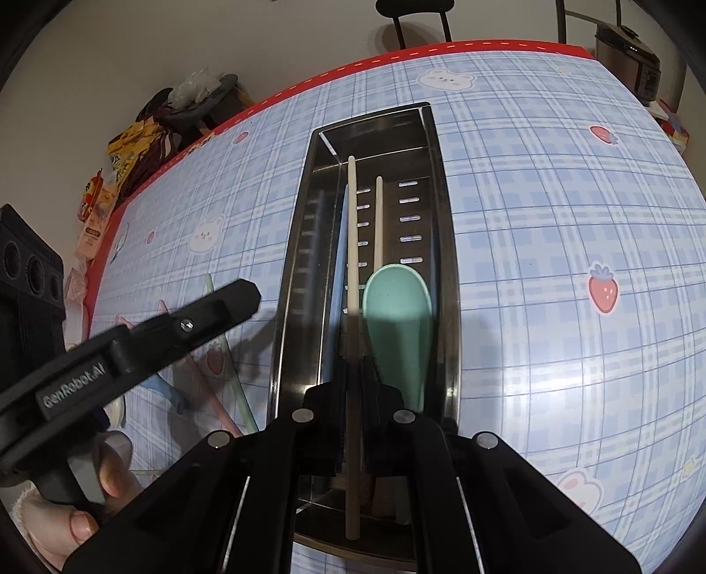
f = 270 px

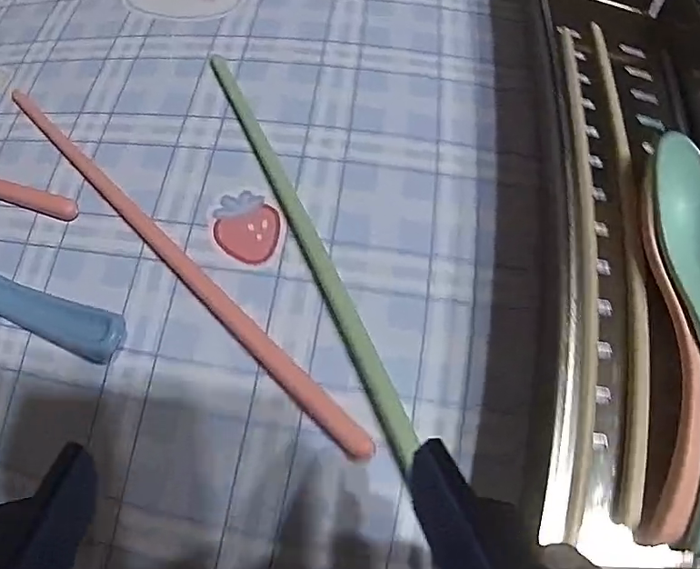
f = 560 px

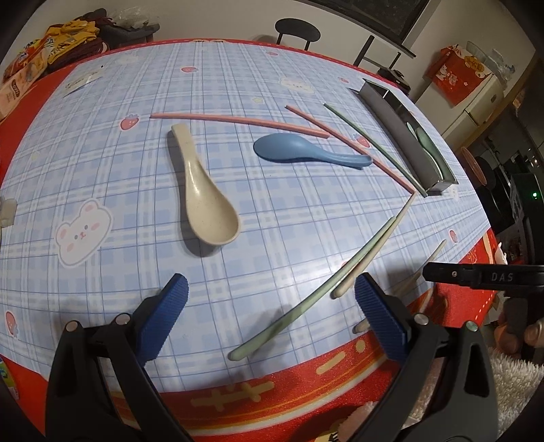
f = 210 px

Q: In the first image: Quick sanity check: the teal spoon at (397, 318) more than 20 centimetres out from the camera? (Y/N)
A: N
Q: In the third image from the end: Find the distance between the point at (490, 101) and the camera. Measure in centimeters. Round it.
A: 18 centimetres
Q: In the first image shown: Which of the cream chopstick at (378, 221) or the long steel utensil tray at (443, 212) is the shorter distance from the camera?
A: the long steel utensil tray
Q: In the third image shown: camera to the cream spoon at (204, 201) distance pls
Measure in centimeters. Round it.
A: 16 centimetres
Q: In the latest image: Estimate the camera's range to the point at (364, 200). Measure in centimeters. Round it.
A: 22 centimetres
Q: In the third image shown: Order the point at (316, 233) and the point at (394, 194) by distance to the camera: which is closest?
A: the point at (316, 233)
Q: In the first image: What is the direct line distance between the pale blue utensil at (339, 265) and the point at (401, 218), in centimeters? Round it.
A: 5 centimetres
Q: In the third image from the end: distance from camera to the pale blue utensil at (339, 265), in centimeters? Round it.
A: 18 centimetres
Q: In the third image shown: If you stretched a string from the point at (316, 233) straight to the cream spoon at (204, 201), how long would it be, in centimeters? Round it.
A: 10 centimetres
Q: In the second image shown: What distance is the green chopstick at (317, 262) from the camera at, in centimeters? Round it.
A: 19 centimetres
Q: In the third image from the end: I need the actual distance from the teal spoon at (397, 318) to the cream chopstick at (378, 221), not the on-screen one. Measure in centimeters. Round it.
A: 8 centimetres
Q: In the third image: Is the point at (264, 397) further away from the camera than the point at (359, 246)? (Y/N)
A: N
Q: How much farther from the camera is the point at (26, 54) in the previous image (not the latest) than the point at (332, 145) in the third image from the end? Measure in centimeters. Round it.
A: 4 centimetres
